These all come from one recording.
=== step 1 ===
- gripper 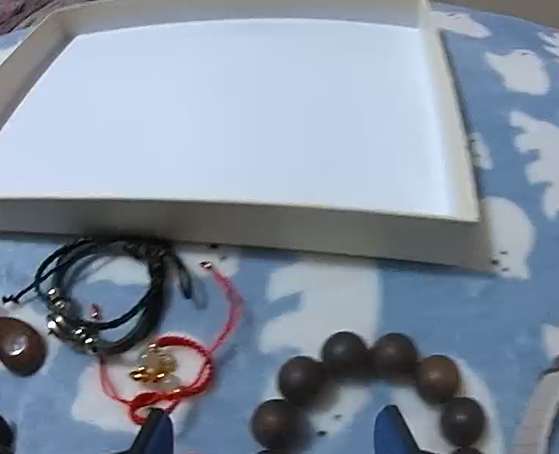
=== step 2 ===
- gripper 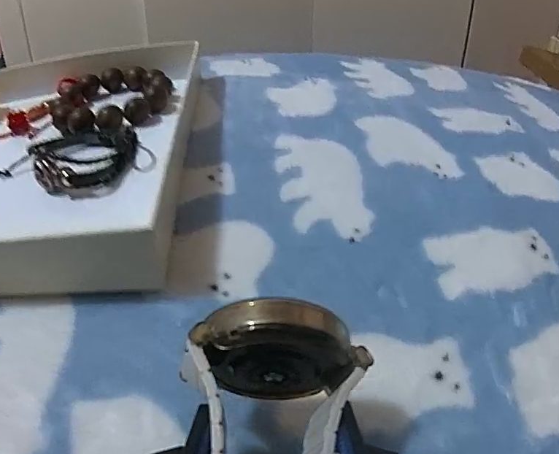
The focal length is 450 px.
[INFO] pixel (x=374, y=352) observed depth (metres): 0.16
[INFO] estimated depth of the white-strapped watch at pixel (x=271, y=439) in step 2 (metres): 0.14
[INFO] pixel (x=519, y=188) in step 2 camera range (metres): 0.25
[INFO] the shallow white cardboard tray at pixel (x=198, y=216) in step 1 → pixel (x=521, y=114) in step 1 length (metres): 0.23
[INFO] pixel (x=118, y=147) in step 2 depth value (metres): 0.26
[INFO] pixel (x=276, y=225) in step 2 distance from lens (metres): 0.22
